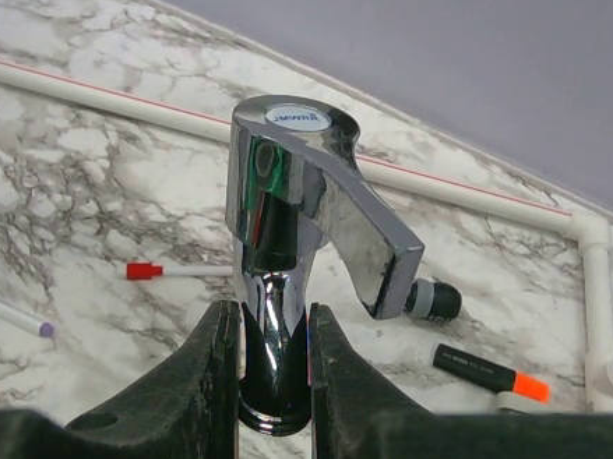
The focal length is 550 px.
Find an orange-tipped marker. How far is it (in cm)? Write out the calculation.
Location: (472, 369)
Edges: (434, 355), (548, 397)
Apparent size = sqrt((548 - 434)^2 + (397 - 355)^2) = 121 px
True size ≈ 10.7 cm
Depth = focal length * true size / apparent size = 550 * 10.7 / 121 = 48.6 cm
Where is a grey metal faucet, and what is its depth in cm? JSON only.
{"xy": [299, 194], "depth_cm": 11.0}
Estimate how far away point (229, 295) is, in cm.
52.5
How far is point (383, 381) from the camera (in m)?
0.091
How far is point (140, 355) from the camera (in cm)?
48.0
